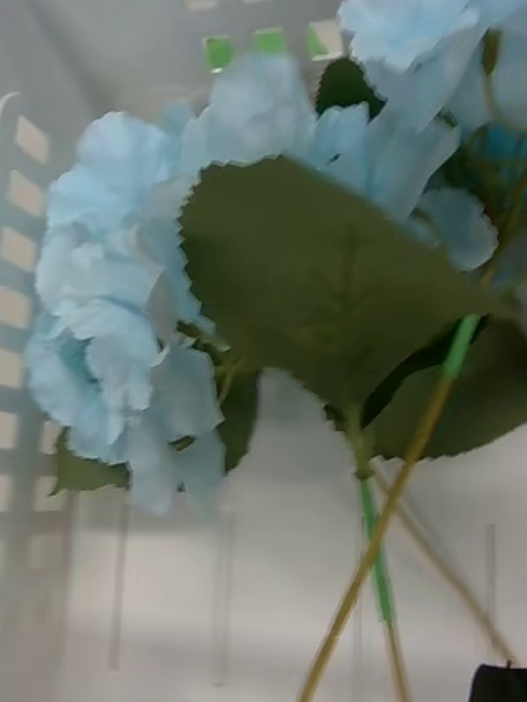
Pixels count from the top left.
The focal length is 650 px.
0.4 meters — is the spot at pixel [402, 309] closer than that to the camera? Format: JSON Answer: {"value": true}
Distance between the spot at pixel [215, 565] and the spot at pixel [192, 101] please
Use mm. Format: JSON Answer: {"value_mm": 228}
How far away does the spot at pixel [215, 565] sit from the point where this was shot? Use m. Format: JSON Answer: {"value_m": 0.280}
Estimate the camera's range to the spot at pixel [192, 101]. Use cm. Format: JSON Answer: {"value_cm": 33.1}
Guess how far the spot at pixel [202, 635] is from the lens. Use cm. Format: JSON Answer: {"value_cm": 27.5}
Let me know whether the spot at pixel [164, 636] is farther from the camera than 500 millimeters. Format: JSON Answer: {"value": false}
